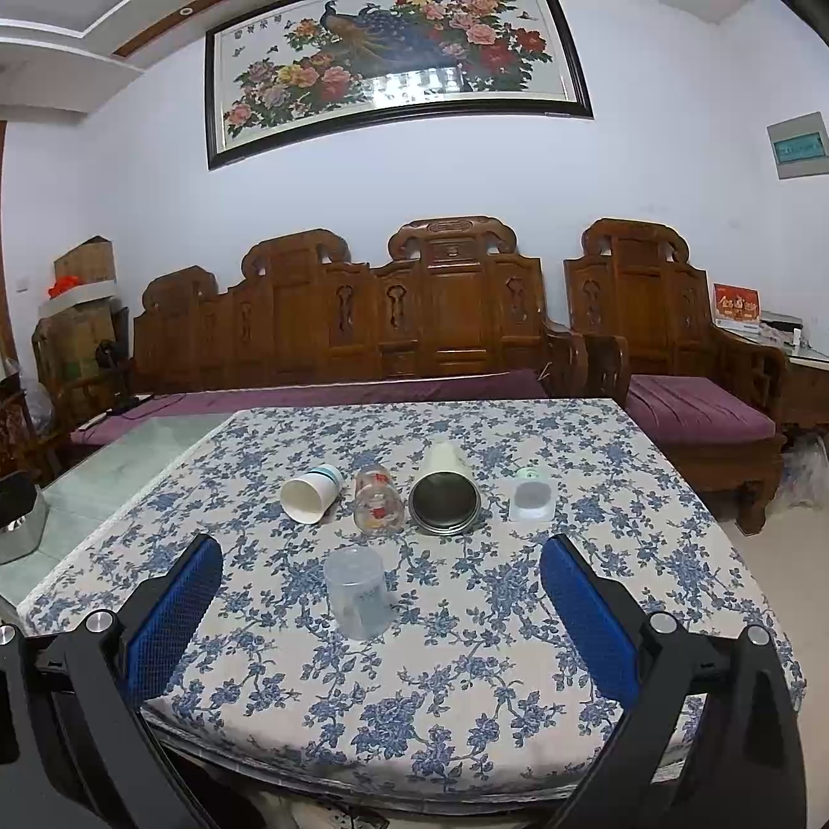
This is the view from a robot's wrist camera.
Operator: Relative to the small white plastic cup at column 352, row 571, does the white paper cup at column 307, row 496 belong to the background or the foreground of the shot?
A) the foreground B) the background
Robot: B)
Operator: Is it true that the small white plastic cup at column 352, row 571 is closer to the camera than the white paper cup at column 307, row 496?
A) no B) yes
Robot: B)
